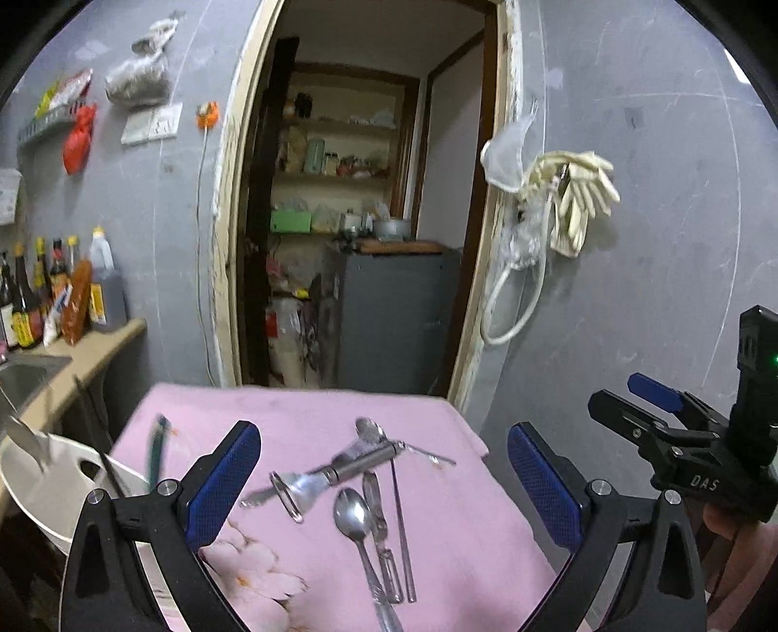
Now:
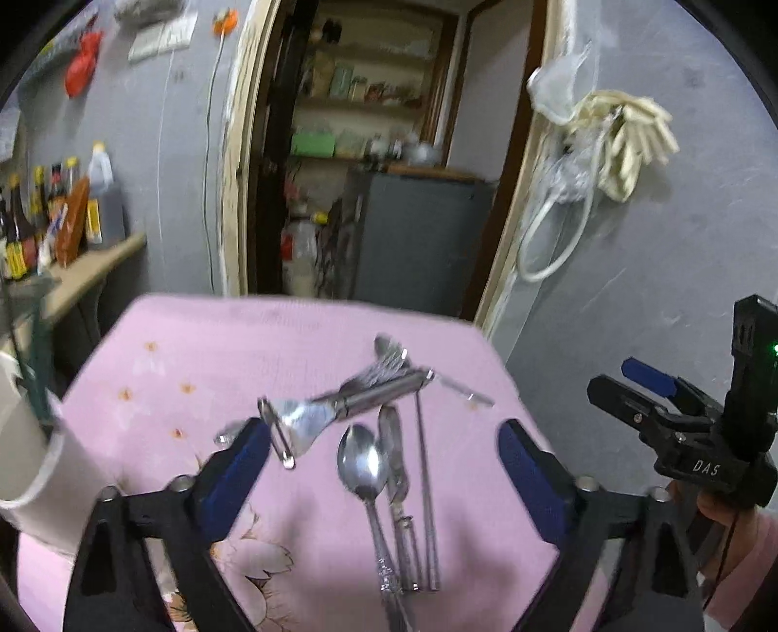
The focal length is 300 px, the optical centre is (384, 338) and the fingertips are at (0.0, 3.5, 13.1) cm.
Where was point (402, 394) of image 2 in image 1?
[380, 463]
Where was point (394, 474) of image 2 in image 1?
[376, 521]
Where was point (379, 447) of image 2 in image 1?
[364, 503]
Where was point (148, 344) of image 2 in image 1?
[172, 430]
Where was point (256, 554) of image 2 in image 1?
[280, 584]
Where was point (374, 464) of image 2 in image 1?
[361, 514]
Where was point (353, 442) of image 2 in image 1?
[344, 500]
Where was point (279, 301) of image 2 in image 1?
[276, 391]
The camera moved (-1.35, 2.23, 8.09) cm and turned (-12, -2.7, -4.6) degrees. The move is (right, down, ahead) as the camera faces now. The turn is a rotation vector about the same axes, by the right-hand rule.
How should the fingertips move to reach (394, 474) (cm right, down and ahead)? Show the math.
Match in image 1: (376, 521)
Lens distortion: too large to triangulate
Depth by eye: about 20.1 cm
Right of the camera: about 0.7 cm
Down from the camera: about 9.8 cm
From the fingertips = (right, down, depth) - fingertips = (0.7, 9.8, 20.1) - (0.0, 3.5, 13.1) = (0.7, 6.3, 7.0) cm
If I closed now, would that point be between the fingertips? no
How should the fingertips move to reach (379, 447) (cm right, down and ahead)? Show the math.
Match in image 1: (364, 503)
Lens distortion: too large to triangulate
Depth by eye: about 21.2 cm
Right of the camera: about -0.4 cm
Down from the camera: about 8.1 cm
From the fingertips = (right, down, depth) - fingertips = (-0.4, 8.1, 21.2) - (0.0, 3.5, 13.1) = (-0.4, 4.6, 8.1) cm
If I closed now, would that point be between the fingertips? no
